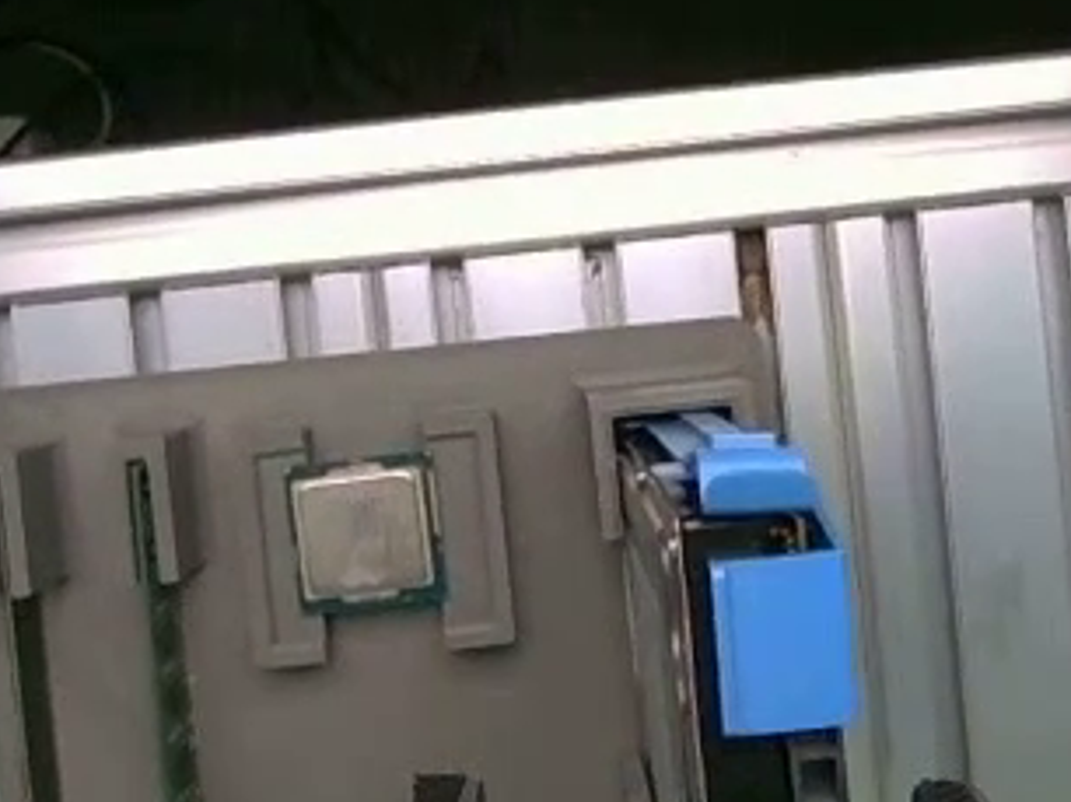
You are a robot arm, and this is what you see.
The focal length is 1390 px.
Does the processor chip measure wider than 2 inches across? Nope.
